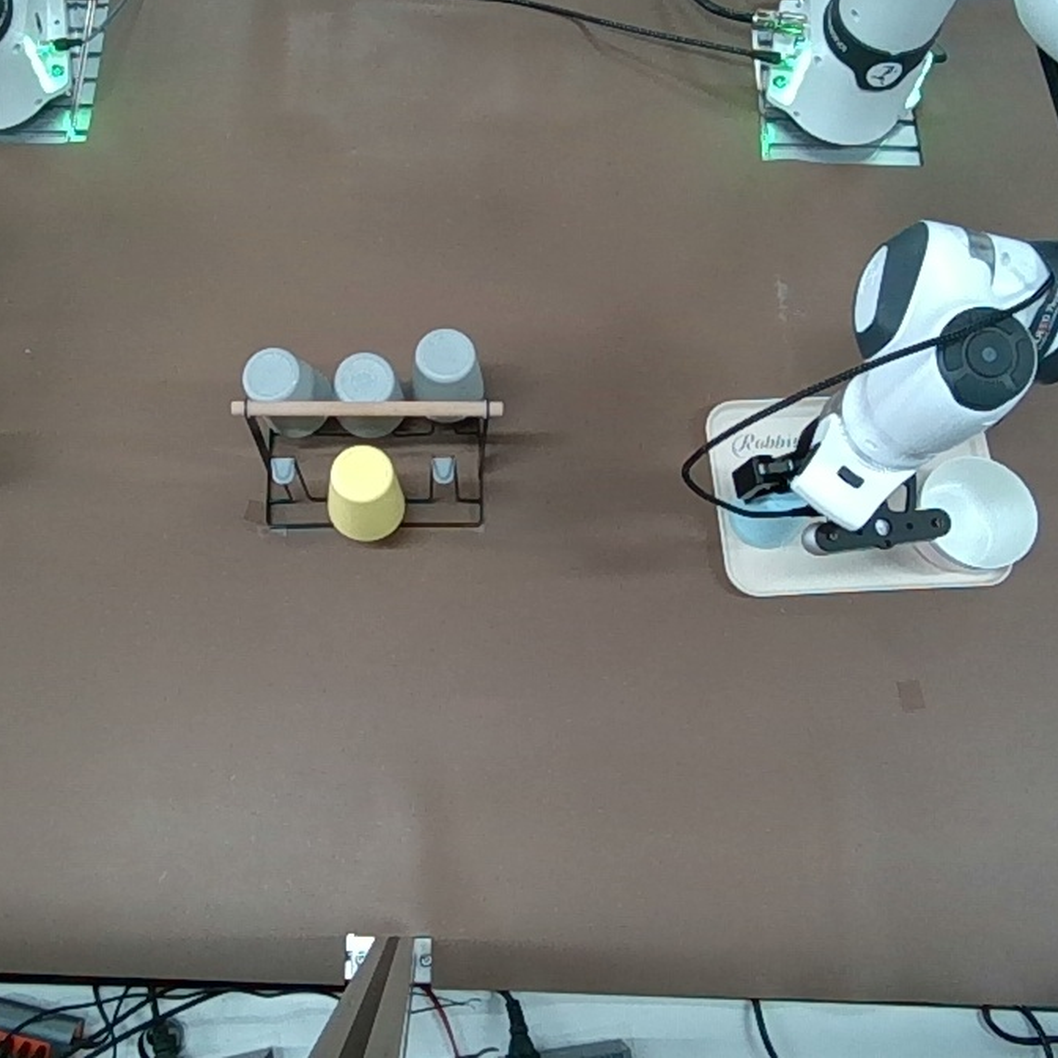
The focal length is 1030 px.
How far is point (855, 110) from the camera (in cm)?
121.4
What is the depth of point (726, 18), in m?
1.315
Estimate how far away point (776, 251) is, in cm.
121.3
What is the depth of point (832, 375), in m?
1.161
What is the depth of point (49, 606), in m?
1.079
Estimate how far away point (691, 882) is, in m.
0.990
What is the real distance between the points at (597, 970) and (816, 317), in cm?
74.5
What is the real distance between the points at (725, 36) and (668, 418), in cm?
53.8
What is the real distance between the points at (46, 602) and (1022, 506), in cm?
102.5
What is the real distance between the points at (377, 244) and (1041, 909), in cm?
97.4
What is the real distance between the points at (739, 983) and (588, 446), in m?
0.552
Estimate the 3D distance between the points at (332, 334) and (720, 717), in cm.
59.2
